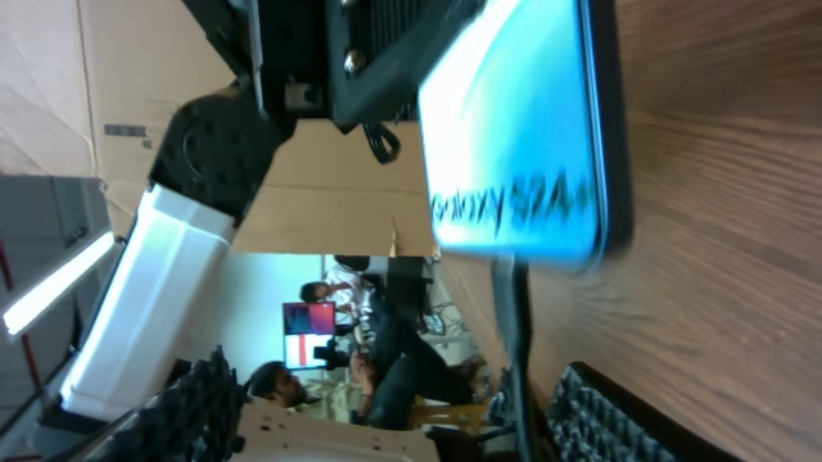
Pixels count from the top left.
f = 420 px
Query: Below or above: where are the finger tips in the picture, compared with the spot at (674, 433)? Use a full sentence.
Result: The finger tips appear above the spot at (674, 433) in the picture.
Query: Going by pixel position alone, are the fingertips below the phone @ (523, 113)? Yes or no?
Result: Yes.
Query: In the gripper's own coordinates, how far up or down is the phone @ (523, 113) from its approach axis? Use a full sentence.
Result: The up/down move of the end effector in its own frame that lines it up with the phone @ (523, 113) is 5.6 centimeters up.
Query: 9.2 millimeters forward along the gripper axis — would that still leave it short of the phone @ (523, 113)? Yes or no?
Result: Yes.
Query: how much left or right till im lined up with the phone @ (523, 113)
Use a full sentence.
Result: The lateral shift required before the jaws line up with the phone @ (523, 113) is 2.5 centimeters right.
